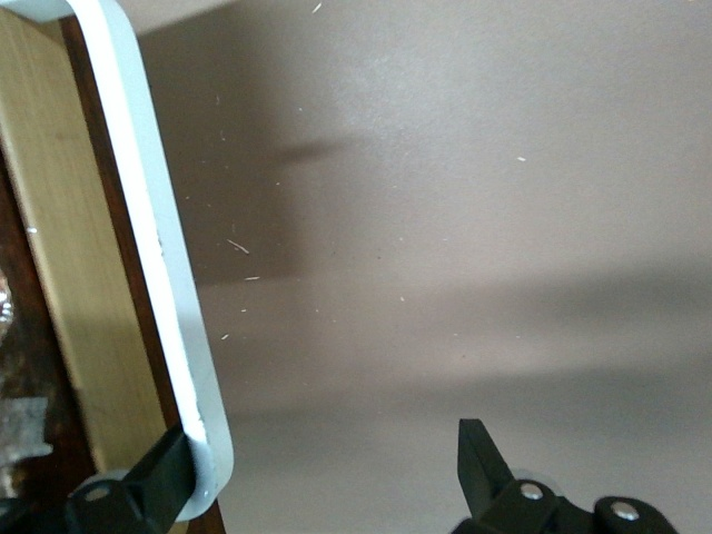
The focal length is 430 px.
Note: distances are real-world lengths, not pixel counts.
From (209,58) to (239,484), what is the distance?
0.300 metres

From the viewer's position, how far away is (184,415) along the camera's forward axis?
133 mm

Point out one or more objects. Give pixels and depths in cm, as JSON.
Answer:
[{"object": "handle", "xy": [167, 289], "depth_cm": 12.6}]

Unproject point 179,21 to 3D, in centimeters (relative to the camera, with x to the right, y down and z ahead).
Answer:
(-11.3, -15.7, 26.8)

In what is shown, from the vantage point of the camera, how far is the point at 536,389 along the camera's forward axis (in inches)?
10.07

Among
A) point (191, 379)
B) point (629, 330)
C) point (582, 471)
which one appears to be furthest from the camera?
point (582, 471)

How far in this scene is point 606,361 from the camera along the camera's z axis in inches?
9.55

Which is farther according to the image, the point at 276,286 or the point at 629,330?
the point at 276,286

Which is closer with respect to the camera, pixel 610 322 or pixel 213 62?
pixel 610 322

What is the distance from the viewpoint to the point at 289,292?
0.285 metres

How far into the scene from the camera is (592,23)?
0.700ft

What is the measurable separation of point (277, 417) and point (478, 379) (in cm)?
14.3

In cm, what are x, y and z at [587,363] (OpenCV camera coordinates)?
(13.1, 5.2, 24.6)

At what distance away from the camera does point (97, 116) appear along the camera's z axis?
6.00 inches

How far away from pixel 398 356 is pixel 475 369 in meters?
0.048

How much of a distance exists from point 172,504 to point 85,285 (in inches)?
3.04

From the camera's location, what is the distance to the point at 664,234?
223 millimetres

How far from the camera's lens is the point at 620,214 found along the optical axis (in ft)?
0.744
